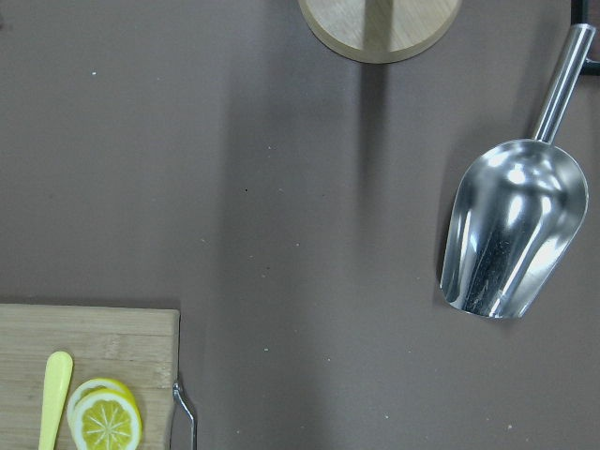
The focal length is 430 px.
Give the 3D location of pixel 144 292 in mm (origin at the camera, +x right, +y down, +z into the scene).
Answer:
(-141, 63, 392)

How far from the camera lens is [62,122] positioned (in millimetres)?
407

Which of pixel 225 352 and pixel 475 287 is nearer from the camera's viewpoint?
pixel 475 287

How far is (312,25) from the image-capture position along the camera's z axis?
391 mm

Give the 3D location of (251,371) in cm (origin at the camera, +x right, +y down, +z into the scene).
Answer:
(-4.4, 13.0, 38.2)

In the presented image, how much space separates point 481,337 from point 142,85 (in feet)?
1.24

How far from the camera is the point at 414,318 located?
14.78 inches

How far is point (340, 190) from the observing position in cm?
38.6

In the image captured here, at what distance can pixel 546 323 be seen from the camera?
1.208 feet

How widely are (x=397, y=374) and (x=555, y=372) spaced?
0.435 feet

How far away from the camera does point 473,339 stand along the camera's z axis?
371mm

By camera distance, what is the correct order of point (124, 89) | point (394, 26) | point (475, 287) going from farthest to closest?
point (124, 89) > point (394, 26) > point (475, 287)

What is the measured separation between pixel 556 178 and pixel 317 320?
0.733 feet

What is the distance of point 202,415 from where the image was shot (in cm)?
38.2

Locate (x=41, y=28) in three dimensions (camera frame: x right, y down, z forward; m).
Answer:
(-0.249, -0.187, 0.414)

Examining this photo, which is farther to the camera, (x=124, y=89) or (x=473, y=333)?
(x=124, y=89)

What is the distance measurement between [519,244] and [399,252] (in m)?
0.10

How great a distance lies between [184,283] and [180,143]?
0.419 ft

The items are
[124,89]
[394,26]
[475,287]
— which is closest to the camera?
[475,287]

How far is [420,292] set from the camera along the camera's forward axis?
0.38m

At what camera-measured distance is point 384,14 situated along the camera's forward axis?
38.0cm

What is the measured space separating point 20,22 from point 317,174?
32.4cm

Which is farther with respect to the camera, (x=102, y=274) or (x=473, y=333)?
(x=102, y=274)
